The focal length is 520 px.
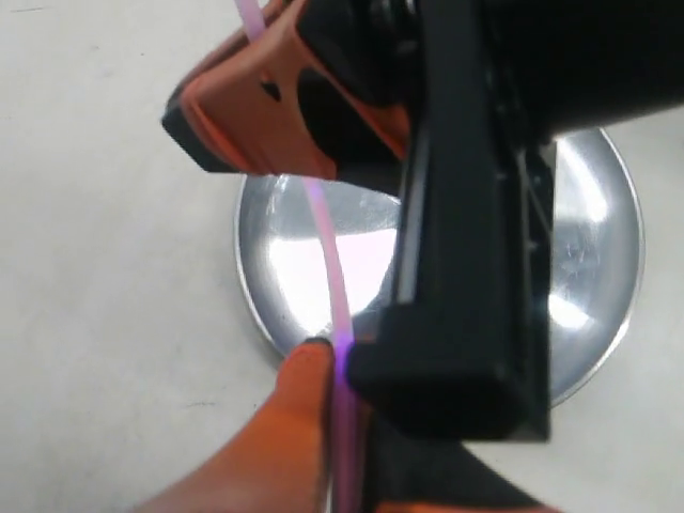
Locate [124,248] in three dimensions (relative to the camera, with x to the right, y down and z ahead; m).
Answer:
(-0.148, 0.011, 0.362)

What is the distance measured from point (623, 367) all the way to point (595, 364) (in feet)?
0.085

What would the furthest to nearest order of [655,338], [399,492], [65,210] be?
[65,210], [655,338], [399,492]

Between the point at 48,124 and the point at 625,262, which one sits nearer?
the point at 625,262

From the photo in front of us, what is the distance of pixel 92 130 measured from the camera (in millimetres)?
392

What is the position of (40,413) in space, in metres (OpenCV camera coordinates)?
(-0.187, 0.113, 0.331)

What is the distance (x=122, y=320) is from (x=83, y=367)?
0.118 feet

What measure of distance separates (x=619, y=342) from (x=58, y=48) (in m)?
0.452

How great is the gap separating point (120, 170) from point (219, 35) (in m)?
0.130

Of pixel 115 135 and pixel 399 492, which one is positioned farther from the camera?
pixel 115 135

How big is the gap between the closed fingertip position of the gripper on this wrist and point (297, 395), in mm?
33

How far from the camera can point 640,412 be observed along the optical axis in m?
0.317

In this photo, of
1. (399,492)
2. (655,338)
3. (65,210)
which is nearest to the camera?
(399,492)

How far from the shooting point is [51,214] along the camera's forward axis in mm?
373

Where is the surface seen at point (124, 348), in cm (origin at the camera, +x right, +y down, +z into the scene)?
(-13.9, 7.5, 34.0)

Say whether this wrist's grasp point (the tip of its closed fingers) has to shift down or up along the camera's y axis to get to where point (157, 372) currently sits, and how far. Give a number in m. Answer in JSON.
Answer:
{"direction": "down", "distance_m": 0.057}

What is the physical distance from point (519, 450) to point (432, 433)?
0.909ft

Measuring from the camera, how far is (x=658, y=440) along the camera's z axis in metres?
0.311

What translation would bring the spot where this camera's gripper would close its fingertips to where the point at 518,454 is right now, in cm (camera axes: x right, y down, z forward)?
(10.3, 9.9, 19.3)

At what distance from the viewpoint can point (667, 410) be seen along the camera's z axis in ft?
1.037

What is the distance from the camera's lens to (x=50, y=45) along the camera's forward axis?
16.46 inches

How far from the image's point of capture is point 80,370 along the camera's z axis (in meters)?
0.338

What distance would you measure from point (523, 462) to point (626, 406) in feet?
0.234

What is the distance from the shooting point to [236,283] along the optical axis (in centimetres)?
35.0

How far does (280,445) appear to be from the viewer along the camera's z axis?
0.073 meters

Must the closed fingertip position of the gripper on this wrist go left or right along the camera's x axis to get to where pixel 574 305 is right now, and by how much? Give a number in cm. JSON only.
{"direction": "right", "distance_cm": 14.6}

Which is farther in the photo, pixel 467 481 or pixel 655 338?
pixel 655 338
